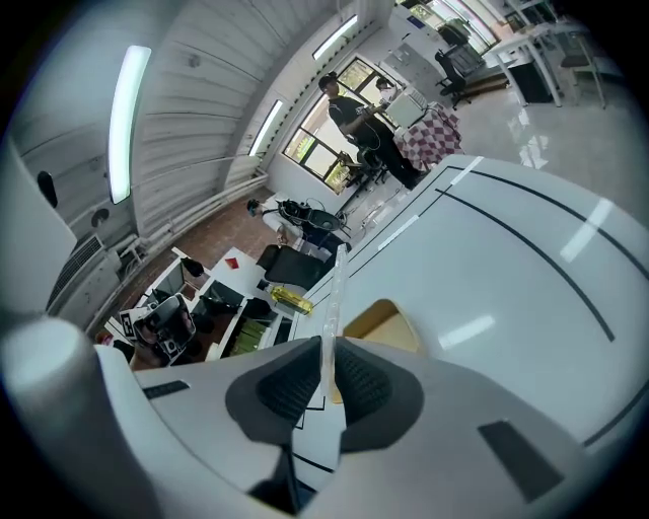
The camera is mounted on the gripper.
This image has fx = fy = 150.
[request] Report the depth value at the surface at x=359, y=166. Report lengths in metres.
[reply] Somewhere near 3.28 m.
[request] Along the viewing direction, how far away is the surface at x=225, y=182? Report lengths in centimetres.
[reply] That's 273 cm.
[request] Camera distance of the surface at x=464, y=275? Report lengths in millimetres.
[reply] Approximately 170 mm.
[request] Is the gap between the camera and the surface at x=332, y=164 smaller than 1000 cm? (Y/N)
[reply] Y
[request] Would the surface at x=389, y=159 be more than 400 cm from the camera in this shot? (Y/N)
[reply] N
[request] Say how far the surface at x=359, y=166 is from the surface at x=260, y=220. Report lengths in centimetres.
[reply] They're about 271 cm apart.
